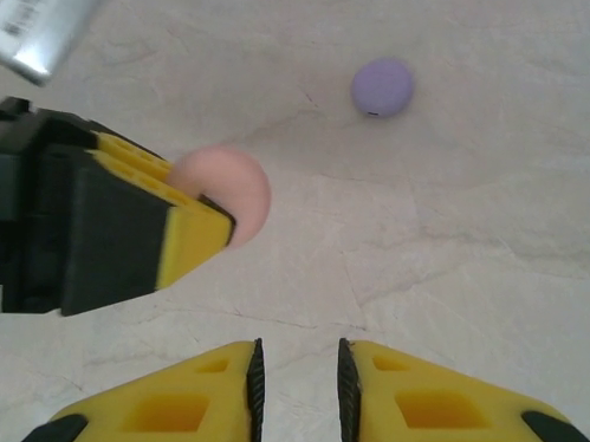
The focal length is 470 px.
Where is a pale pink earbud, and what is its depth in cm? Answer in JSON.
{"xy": [220, 173], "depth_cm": 20.3}
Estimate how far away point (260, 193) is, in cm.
20.8
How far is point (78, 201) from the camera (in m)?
0.161
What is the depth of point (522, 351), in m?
0.295
